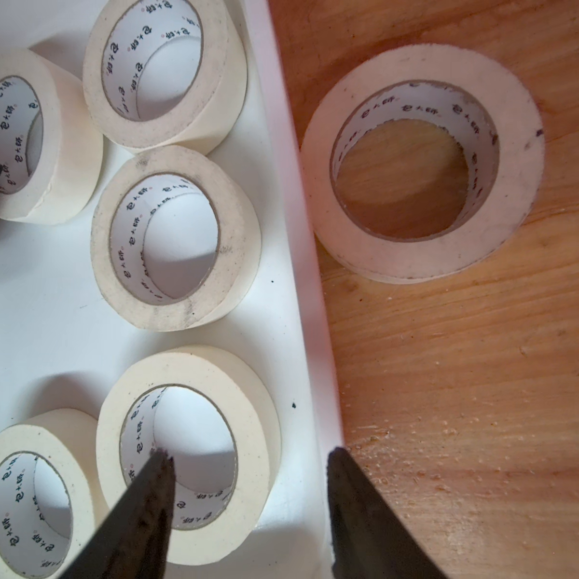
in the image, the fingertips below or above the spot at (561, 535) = above
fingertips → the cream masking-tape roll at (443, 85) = 19.3 cm
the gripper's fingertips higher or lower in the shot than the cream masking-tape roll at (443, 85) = lower
